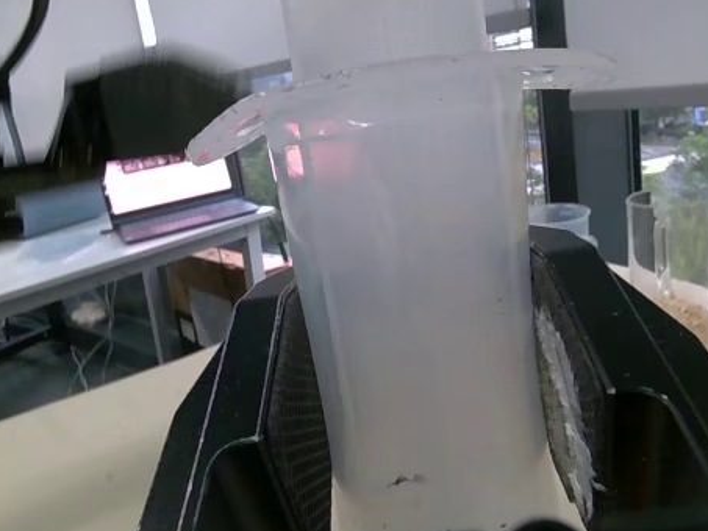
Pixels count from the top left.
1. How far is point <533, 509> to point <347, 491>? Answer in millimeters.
26 mm
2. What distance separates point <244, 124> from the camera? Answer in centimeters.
8.2 cm
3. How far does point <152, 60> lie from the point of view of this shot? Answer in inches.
5.9 in
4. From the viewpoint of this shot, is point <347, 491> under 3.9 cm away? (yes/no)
no
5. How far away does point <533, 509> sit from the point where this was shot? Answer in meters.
0.086 m
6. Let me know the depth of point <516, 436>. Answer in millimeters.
84 mm
